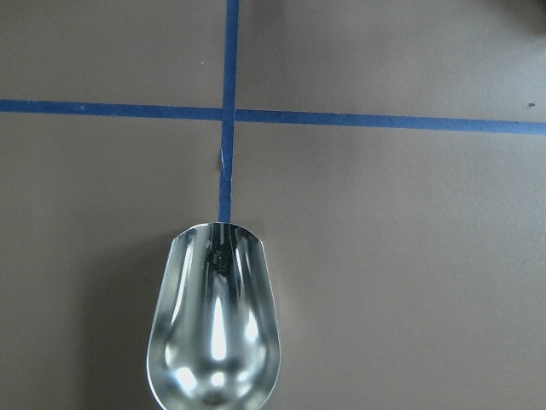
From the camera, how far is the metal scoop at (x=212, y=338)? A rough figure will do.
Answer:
30 cm
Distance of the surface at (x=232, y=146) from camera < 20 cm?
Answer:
No
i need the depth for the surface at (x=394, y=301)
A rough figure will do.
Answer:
33 cm
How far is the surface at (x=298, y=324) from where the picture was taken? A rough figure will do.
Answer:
33 cm
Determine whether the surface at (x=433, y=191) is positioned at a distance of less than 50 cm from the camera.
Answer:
Yes
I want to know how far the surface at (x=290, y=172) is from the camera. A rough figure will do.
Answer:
33 cm
